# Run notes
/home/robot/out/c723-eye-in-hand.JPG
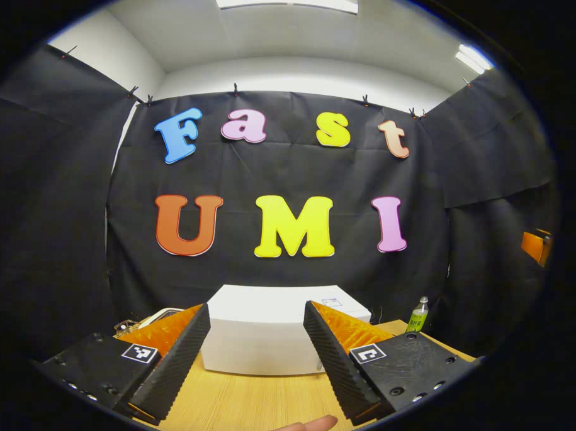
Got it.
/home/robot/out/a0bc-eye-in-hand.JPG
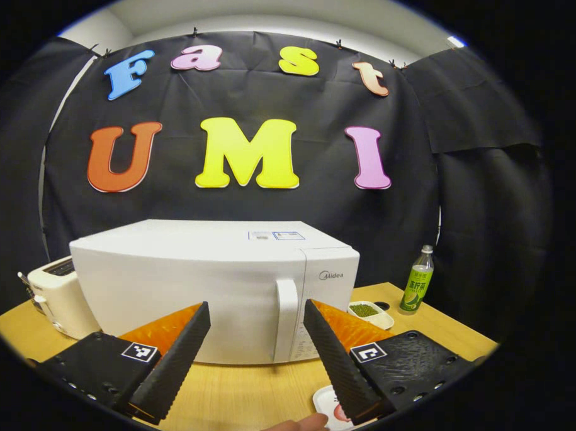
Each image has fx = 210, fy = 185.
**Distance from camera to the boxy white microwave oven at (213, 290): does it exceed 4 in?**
yes

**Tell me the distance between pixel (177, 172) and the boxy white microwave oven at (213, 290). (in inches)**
21.5

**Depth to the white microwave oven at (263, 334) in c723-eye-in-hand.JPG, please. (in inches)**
14.8

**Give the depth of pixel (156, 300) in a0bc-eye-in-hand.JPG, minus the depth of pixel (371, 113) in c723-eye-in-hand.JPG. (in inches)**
-33.9

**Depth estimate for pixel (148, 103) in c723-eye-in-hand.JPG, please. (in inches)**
33.4

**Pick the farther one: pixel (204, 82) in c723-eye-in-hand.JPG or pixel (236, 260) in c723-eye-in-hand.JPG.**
pixel (204, 82) in c723-eye-in-hand.JPG

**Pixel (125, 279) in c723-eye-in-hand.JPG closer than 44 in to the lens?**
yes

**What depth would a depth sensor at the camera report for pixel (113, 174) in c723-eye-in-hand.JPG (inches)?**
28.9

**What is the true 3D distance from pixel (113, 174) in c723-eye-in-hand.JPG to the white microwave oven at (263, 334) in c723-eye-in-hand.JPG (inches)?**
42.7

